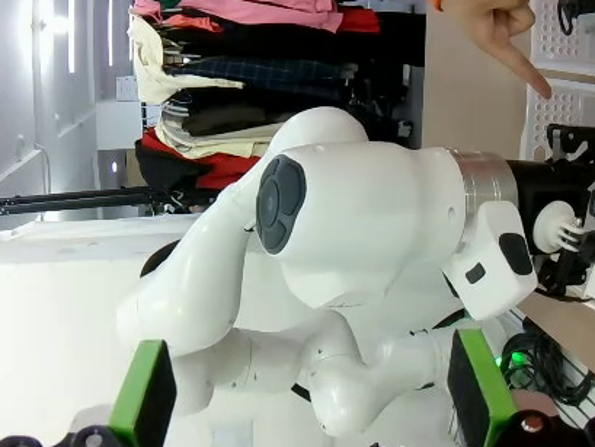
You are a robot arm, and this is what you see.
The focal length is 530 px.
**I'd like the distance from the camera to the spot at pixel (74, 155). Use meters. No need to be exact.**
roughly 4.87 meters

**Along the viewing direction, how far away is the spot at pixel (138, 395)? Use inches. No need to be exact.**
roughly 4 inches

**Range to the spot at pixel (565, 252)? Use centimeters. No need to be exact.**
roughly 34 centimeters

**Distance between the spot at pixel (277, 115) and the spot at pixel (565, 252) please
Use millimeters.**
roughly 1720 millimeters

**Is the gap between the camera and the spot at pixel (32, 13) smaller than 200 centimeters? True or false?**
false

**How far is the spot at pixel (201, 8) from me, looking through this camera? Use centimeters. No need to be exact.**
roughly 171 centimeters

